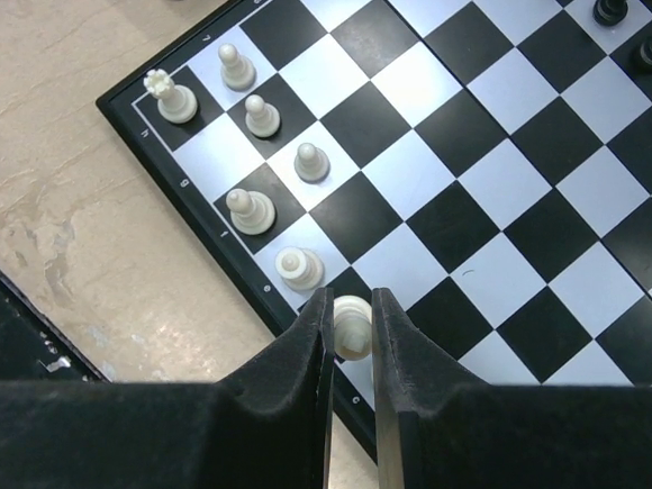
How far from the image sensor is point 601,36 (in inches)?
8.86

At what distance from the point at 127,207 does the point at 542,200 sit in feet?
0.659

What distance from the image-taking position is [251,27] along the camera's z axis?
0.240 m

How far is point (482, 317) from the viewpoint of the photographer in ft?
0.701

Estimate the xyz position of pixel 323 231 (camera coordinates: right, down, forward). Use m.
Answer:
(-0.001, -0.006, 0.224)

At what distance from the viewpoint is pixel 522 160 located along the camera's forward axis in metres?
0.221

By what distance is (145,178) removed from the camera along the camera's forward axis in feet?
0.827

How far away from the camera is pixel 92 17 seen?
266 millimetres

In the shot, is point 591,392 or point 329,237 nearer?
point 591,392

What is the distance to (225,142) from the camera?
0.765 feet

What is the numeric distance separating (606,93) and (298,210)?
155 mm

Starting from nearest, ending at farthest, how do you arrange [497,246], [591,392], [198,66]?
[591,392]
[497,246]
[198,66]

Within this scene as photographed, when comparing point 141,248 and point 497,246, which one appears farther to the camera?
point 141,248

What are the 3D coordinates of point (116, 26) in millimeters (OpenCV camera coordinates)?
(-110, -115, 264)

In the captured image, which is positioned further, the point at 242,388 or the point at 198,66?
the point at 198,66

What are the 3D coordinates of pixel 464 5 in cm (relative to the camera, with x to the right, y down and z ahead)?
(6.8, -11.6, 23.3)

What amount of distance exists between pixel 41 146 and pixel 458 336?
228 millimetres

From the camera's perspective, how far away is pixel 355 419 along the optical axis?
0.213 metres

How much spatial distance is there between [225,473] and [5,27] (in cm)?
31.0

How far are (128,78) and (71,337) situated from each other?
129 millimetres

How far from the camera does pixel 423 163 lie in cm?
22.4

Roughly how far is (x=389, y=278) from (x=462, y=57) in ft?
0.364

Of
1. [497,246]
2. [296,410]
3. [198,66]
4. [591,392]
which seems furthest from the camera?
[198,66]
